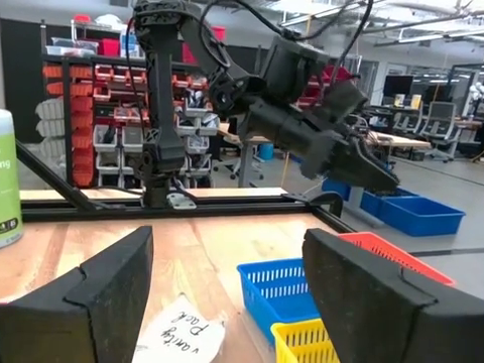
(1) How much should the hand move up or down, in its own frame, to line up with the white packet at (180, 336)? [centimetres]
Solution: 21.0cm down
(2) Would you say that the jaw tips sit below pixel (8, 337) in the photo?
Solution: No
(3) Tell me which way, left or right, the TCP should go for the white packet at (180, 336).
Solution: Left
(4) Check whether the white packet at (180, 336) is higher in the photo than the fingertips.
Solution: No
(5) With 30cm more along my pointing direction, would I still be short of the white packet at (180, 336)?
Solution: No
